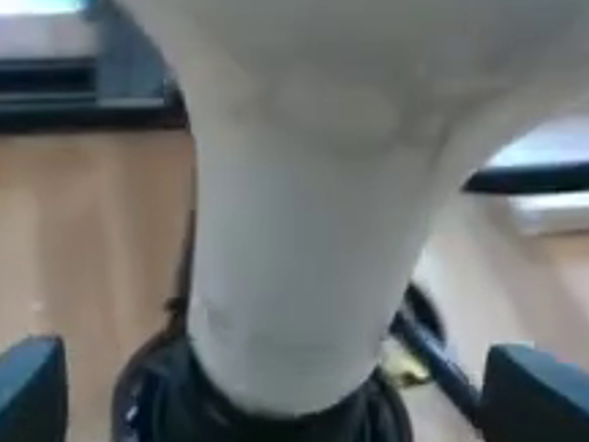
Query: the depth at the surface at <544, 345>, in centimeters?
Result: About 48.9 centimeters.
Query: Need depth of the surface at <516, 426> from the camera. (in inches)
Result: Depth: 3.9 inches.
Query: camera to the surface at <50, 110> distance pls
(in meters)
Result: Estimated at 0.579 meters.
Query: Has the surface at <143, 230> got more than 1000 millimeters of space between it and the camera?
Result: no
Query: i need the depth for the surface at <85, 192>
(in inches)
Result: Maybe 21.2 inches.
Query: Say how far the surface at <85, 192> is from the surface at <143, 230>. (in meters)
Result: 0.051 meters
